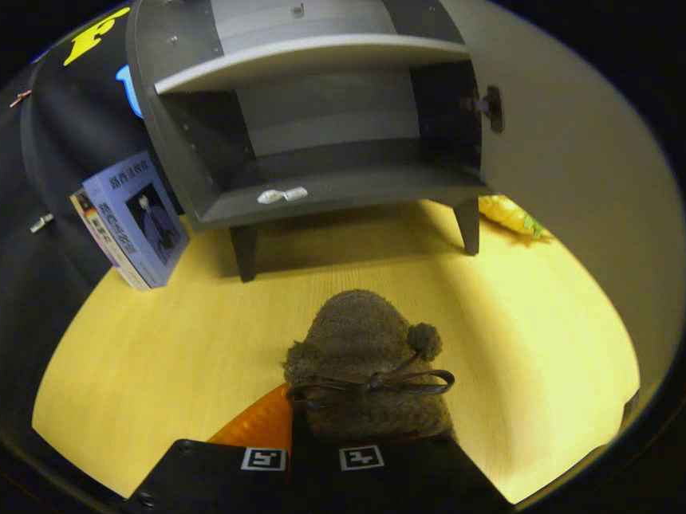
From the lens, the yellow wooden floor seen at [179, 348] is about 267mm away.
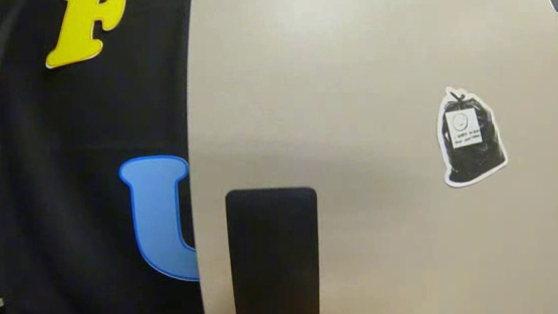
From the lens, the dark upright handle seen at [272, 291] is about 103mm away.
